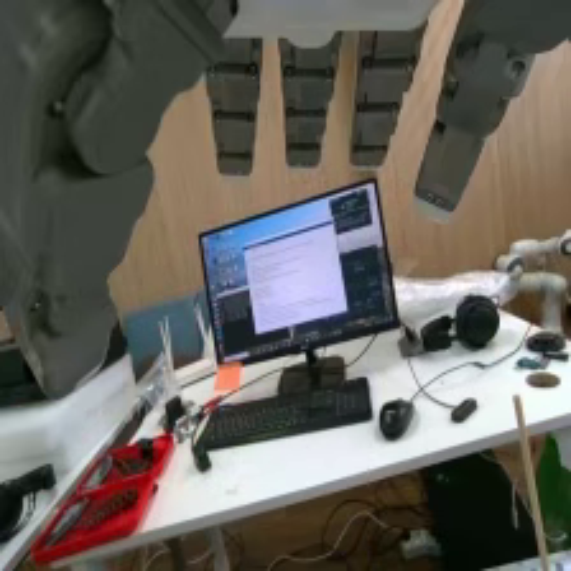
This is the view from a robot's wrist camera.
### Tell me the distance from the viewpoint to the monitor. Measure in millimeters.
approximately 999 millimetres

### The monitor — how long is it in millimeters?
approximately 535 millimetres

